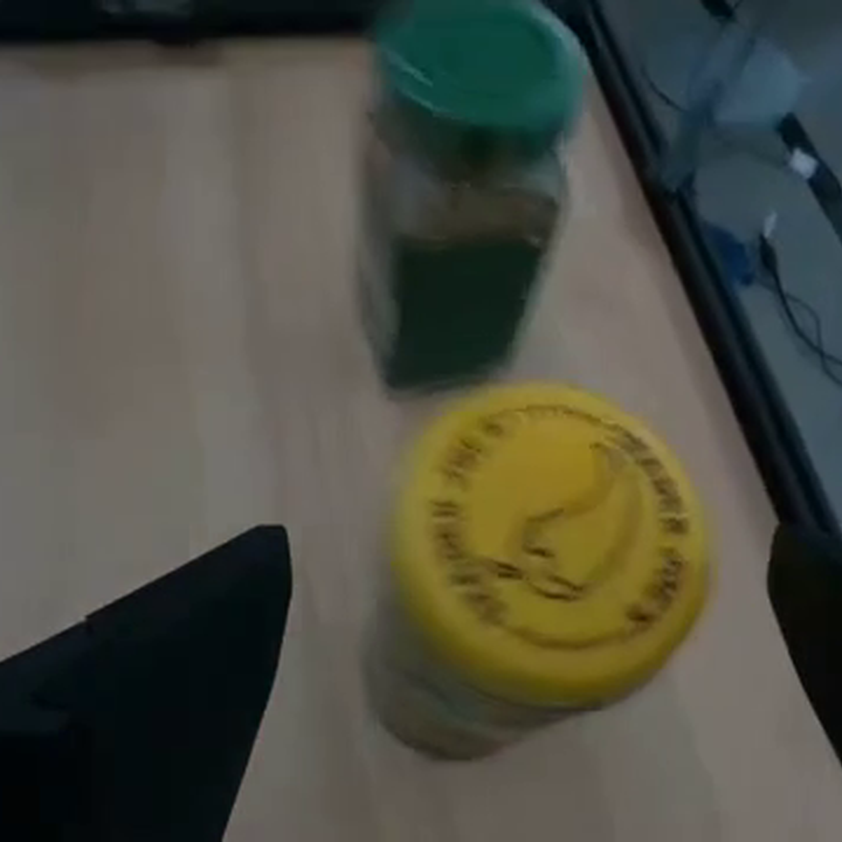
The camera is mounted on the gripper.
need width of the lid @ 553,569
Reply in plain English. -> The lid @ 553,569 measures 4.6 centimetres across.
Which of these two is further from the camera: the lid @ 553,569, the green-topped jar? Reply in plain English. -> In terms of distance to the camera, between the lid @ 553,569 and the green-topped jar the larger belongs to the green-topped jar.
